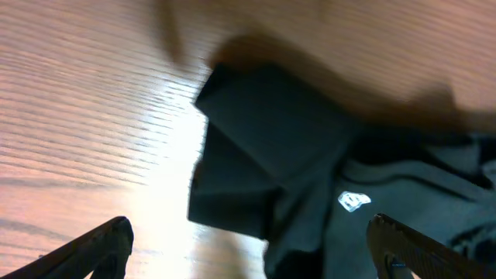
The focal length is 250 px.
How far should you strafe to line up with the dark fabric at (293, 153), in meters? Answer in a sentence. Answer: The lateral move that lines the hand up with the dark fabric at (293, 153) is 0.025 meters to the right.
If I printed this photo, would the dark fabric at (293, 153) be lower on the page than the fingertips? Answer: No.
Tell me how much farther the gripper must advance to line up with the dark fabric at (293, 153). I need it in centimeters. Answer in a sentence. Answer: The approach depth from the fingertips to the dark fabric at (293, 153) is about 5.3 centimeters.
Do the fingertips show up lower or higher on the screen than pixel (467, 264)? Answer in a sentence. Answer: The fingertips are higher in the photo.
